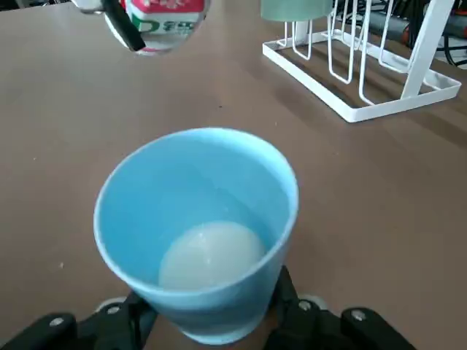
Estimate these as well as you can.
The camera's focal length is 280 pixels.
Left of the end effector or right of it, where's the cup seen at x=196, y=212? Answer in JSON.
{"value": "left"}
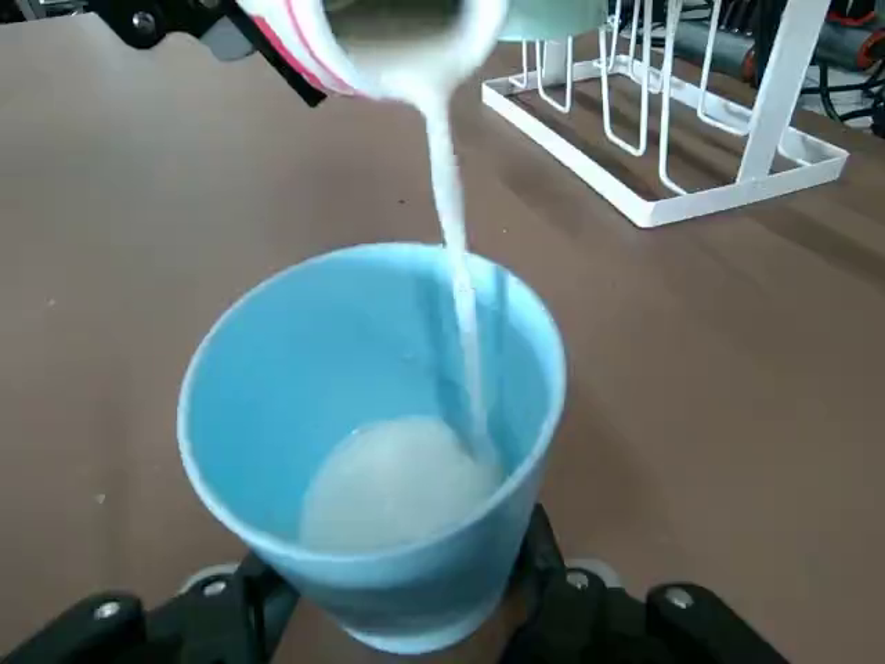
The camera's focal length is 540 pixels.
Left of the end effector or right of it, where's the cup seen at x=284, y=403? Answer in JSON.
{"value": "left"}
